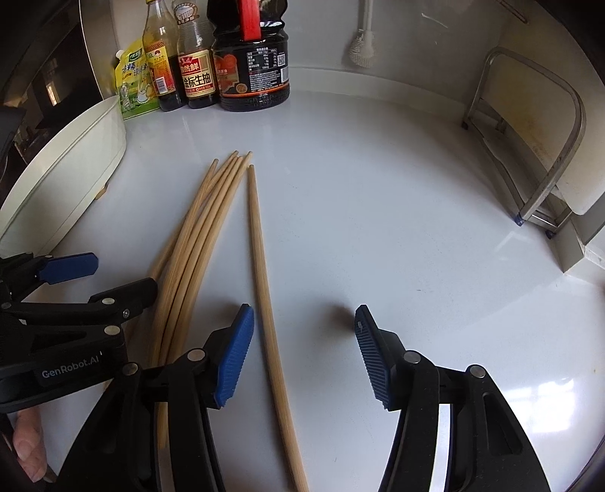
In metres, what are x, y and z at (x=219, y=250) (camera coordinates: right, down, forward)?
(-0.057, -0.005, 0.149)

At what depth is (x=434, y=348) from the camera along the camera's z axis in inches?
4.54

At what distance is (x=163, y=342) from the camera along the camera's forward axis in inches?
4.41

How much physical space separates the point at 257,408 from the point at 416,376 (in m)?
0.081

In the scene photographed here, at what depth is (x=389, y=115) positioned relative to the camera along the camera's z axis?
261 millimetres

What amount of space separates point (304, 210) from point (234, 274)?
0.222 feet

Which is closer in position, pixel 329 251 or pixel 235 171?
pixel 329 251

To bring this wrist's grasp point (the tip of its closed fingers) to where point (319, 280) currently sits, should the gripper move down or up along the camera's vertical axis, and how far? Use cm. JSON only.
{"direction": "up", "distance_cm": 2.3}

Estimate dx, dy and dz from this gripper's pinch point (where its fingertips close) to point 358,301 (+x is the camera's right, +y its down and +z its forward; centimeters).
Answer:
(3.1, -1.1, 0.3)

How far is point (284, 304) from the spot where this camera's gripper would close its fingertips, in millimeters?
16

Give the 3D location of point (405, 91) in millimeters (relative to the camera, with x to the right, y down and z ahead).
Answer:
(156, -256, 266)

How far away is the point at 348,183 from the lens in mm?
182

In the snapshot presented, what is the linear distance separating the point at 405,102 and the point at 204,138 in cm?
30.1

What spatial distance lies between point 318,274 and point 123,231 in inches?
6.83

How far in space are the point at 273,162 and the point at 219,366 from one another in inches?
6.91

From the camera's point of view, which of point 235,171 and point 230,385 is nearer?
point 230,385

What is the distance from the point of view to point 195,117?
0.869ft

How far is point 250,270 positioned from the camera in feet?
0.465

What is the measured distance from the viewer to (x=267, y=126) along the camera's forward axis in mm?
234

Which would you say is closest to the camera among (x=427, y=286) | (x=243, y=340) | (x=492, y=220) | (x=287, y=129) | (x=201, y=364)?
(x=201, y=364)

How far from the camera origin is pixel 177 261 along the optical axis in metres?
0.137

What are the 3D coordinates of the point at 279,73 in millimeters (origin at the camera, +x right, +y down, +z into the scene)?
(-32, -236, 228)

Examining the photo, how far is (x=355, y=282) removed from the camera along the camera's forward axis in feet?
0.453

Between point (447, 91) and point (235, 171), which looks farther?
point (447, 91)

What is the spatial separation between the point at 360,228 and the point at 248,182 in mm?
96

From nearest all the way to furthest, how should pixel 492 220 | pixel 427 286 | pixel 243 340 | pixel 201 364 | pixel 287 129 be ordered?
pixel 201 364, pixel 243 340, pixel 427 286, pixel 492 220, pixel 287 129

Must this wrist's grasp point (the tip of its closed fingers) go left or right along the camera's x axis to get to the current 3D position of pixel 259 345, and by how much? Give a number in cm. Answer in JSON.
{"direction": "left", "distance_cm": 2.5}
